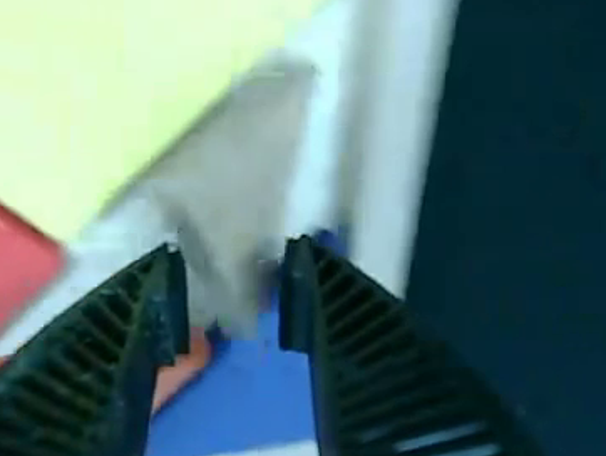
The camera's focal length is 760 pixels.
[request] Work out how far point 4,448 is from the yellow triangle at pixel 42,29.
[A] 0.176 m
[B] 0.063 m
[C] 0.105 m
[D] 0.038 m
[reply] [B]
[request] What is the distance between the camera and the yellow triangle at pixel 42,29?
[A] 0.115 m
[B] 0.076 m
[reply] [A]
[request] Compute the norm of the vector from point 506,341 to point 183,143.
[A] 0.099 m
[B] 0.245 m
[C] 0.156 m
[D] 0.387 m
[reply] [A]
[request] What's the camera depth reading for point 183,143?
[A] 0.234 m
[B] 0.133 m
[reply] [B]
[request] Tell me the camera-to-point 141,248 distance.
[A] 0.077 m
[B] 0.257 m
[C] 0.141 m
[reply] [C]
